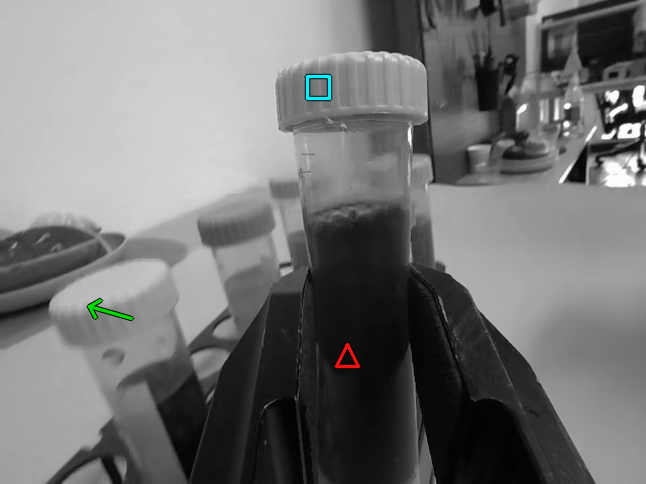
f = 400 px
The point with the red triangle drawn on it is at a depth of 89 millimeters.
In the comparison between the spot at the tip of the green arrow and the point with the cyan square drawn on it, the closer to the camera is the point with the cyan square drawn on it.
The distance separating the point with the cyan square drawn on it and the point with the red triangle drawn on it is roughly 57 millimeters.
